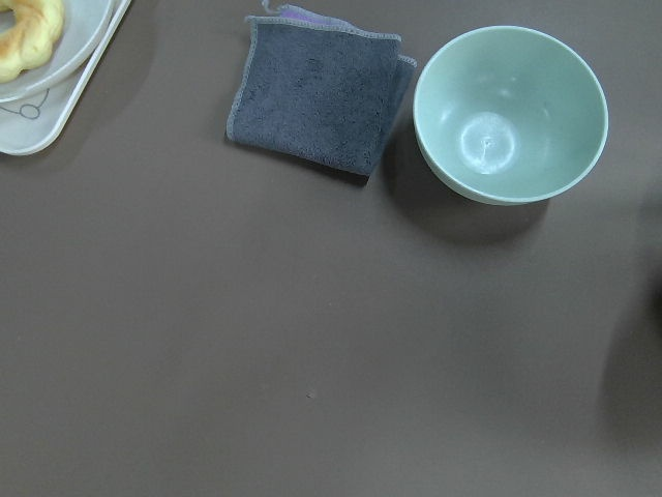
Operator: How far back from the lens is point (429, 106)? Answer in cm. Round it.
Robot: Approximately 35 centimeters
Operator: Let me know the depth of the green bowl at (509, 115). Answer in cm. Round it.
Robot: Approximately 37 centimeters
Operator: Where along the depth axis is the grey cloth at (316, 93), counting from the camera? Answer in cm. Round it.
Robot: Approximately 39 centimeters
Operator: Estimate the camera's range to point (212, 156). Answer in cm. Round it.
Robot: Approximately 39 centimeters
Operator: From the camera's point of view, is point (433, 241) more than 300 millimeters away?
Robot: Yes
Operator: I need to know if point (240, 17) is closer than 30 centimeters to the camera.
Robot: No
